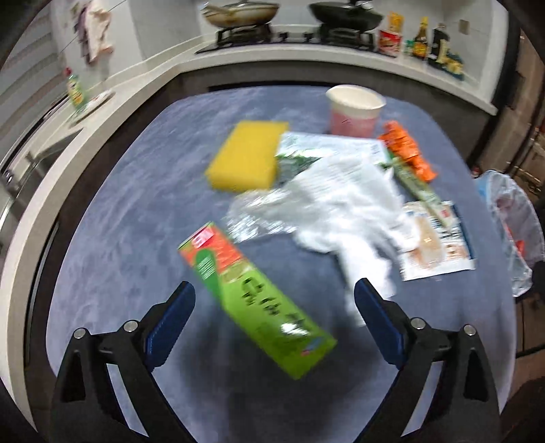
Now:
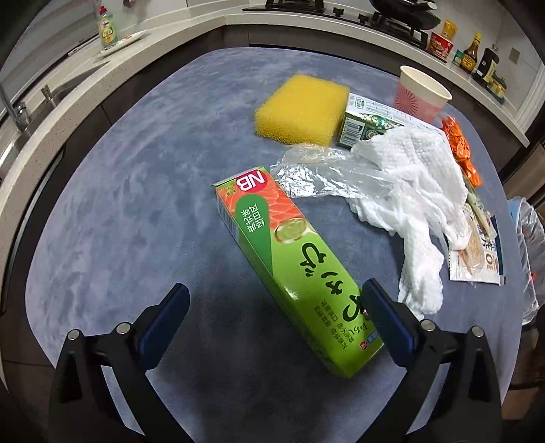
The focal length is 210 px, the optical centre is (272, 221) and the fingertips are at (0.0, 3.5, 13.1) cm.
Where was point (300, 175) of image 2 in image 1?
[245, 222]
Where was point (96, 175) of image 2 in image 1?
[90, 241]
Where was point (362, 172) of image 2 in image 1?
[295, 208]
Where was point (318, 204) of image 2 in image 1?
[265, 241]
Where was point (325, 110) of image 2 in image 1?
[263, 155]
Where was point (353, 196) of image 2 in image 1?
[290, 230]
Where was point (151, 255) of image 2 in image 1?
[145, 301]
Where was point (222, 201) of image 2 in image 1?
[185, 258]
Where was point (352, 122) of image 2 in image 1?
[284, 162]
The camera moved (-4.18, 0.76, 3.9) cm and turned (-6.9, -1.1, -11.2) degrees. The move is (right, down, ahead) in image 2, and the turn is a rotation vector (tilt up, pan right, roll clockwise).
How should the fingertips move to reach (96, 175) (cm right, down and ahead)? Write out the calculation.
Same point in image 1: (90, 241)
Lens distortion: too large to triangulate
Depth ≈ 19.0 cm
Right of the camera ≈ -22.3 cm
Down from the camera ≈ -5.8 cm
Offset = (right, down, depth) − fingertips = (-22.3, -5.8, 19.0) − (0.0, 3.5, 13.1) = (-22.3, -9.3, 5.9) cm
Between the fingers? no
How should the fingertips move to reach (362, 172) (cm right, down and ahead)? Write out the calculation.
Same point in image 1: (295, 208)
Lens distortion: too large to triangulate
Depth ≈ 14.8 cm
Right of the camera ≈ 6.9 cm
Down from the camera ≈ -3.7 cm
Offset = (right, down, depth) − fingertips = (6.9, -3.7, 14.8) − (0.0, 3.5, 13.1) = (6.9, -7.2, 1.7) cm
Between the fingers? no
